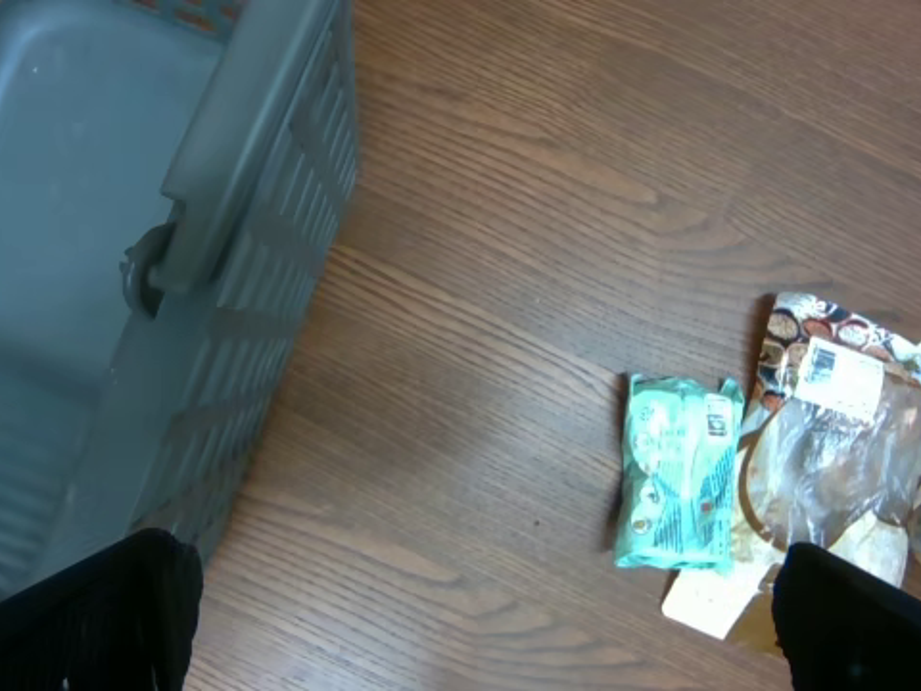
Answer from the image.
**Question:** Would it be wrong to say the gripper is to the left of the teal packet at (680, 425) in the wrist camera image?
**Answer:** no

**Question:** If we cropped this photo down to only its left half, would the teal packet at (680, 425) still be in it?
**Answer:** no

